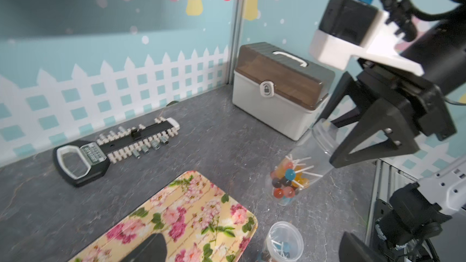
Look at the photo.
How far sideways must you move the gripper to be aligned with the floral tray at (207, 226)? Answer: From here, 9 cm to the left.
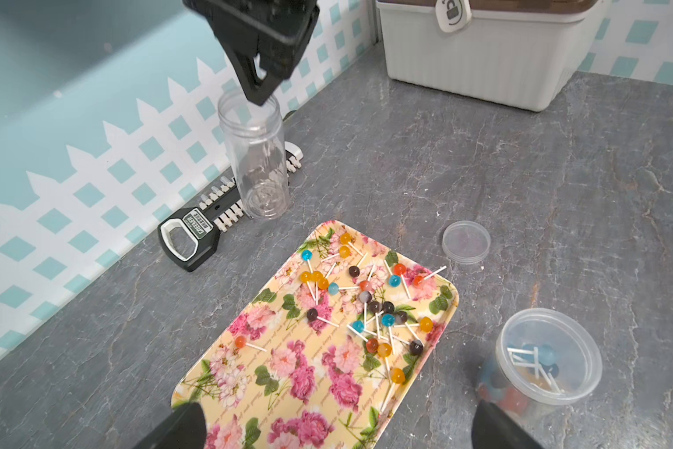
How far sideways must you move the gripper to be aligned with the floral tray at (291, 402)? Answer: From here, 5 cm to the left.
